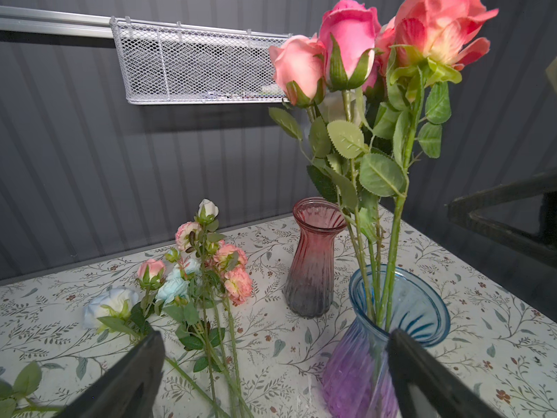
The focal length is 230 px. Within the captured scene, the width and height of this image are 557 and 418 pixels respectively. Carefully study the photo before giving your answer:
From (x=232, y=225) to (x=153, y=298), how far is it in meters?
0.342

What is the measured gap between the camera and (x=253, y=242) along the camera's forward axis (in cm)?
66.7

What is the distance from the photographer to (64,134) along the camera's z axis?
1.548 ft

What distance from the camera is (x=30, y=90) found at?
423 mm

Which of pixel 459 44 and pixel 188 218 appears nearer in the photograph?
pixel 459 44

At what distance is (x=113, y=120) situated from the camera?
496mm

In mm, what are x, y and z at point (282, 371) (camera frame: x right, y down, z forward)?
(7, 258, 396)

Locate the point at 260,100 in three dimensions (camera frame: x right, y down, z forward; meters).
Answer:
(-0.037, -0.206, 0.477)

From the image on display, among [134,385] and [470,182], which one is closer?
[134,385]

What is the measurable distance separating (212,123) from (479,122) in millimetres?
684

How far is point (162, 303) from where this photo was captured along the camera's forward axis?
0.433 m

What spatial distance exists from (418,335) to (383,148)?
0.196 m

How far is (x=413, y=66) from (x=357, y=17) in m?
0.075

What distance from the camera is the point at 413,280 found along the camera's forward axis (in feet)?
0.929

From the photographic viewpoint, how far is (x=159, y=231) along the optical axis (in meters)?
0.659

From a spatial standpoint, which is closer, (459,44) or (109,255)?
(459,44)

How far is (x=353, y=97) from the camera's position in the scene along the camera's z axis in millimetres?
211

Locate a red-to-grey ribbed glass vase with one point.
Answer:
(314,260)
